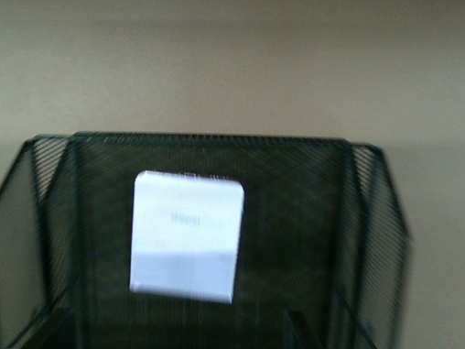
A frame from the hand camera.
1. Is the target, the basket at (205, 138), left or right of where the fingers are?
Looks like right.
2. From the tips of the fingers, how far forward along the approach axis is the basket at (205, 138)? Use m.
Still 0.16 metres.
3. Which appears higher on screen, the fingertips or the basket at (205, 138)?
The basket at (205, 138) is higher in the picture.
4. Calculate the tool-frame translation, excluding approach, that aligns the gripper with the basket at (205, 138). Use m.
Move 0.01 metres right and 0.09 metres up.
